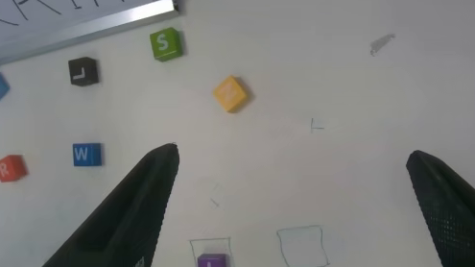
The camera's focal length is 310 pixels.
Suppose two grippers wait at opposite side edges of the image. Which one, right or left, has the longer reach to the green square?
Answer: Right
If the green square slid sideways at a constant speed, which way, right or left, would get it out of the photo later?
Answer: Right
